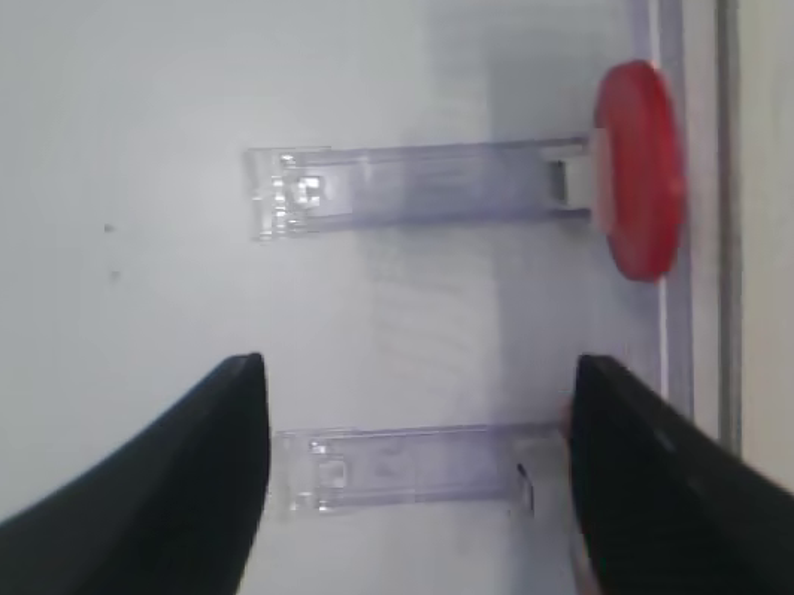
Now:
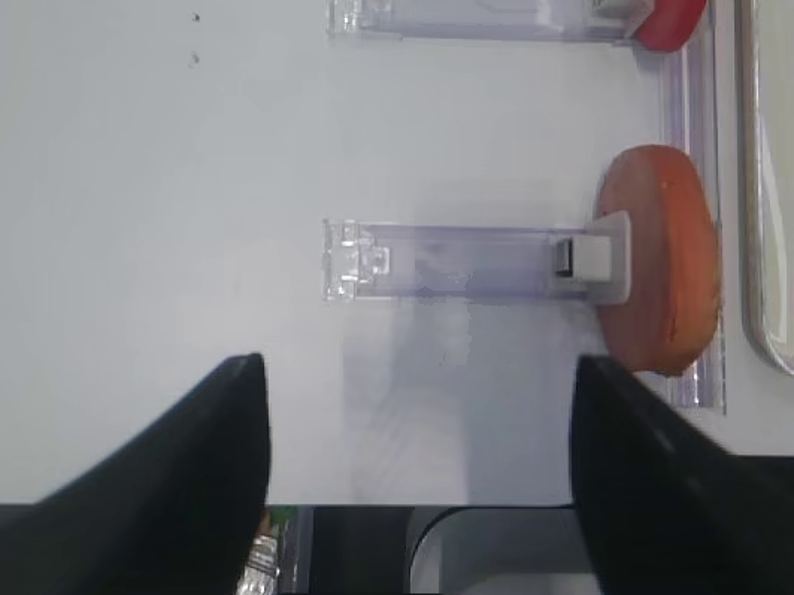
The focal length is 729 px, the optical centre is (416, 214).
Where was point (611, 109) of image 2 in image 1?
[577, 290]
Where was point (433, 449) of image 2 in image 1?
out of view
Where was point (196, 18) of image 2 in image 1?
[107, 236]
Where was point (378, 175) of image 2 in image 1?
[327, 385]
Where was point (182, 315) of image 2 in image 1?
hidden
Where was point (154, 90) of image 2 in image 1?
[75, 319]
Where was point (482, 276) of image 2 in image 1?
[446, 479]
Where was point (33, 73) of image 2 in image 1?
out of view
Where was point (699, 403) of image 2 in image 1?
hidden
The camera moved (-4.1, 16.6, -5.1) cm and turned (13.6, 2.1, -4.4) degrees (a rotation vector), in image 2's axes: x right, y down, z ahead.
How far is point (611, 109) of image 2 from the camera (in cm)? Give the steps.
Match in image 1: (577, 290)
Lens distortion: small
Corrected for the turn = (577, 290) rotated by (-13.6, -2.1, 4.4) degrees = (544, 484)
Shift in y = 484 - 109 = 375 px
Pixels from centre = 484 - 214 = 270 px
Depth = (focal length × move down - pixels from centre × move ahead) / shift = (729 × 16.6 - 270 × (-5.1)) / 375 = (12101.4 - (-1377)) / 375 = 13478.4 / 375 = 35.9 cm
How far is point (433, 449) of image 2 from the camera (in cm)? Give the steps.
Match in image 1: out of view, so can't triangulate
Estimated depth ≈ 33.6 cm
